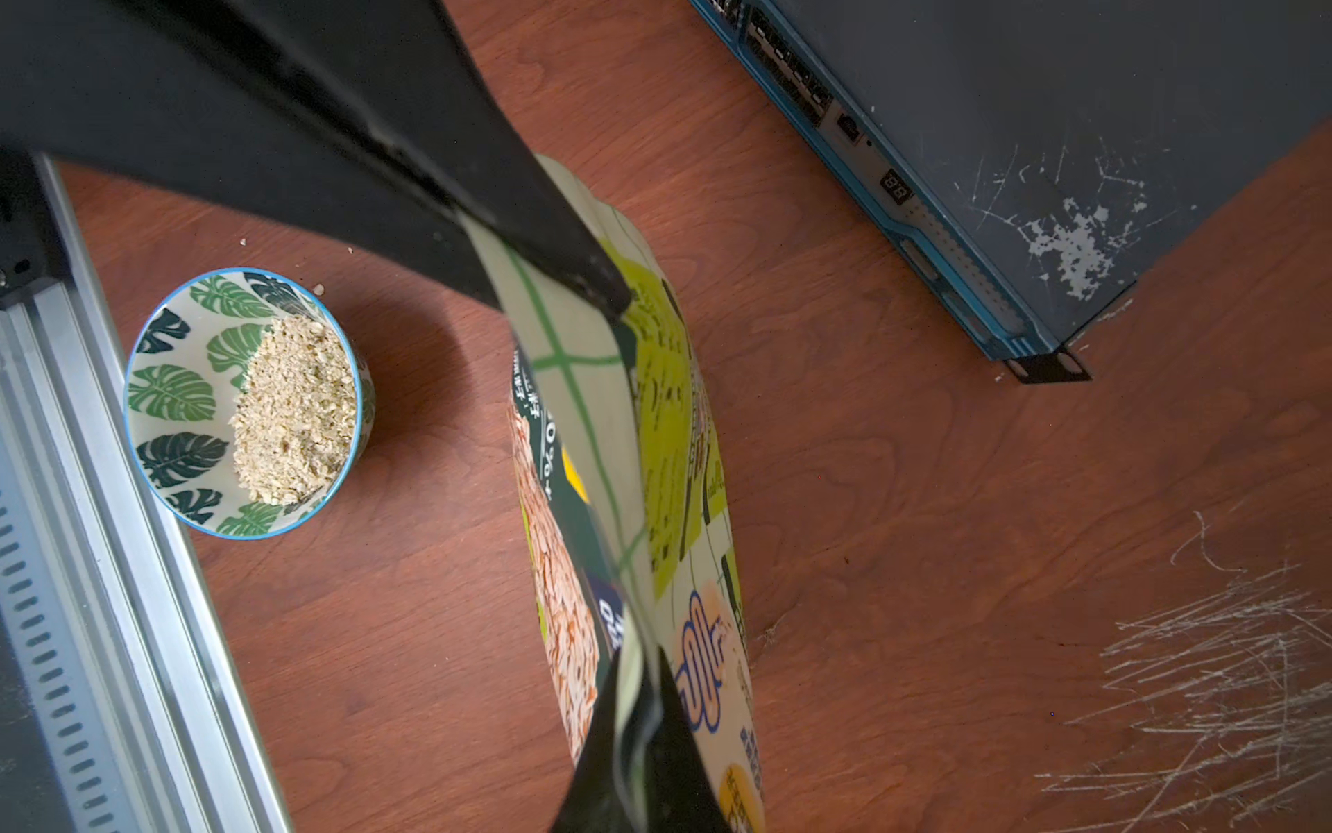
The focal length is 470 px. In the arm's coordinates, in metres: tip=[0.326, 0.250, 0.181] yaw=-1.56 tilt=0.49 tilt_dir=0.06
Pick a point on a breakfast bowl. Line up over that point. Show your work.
Breakfast bowl: at (187, 374)
Where the gripper would land: (653, 512)
Offset right in the image: about -0.247 m
Offset up in the image: about 0.070 m
Image right, in the arm's axes = (cos(yaw), sin(yaw)) = (cos(-1.56), sin(-1.56)) = (0.011, -1.000)
Image up, in the arm's axes = (-sin(yaw), cos(yaw)) = (1.000, 0.011)
Move = offset right * image right + offset up * image up = -0.247 * (0.011, -1.000) + 0.070 * (1.000, 0.011) = (0.067, 0.248) m
Goal = tip + move = (0.326, 0.250) + (0.067, 0.248) = (0.393, 0.498) m
Distance to move = sqrt(0.067^2 + 0.248^2) = 0.257 m
Already lined up (within 0.02 m)? 0.257 >= 0.02, so no
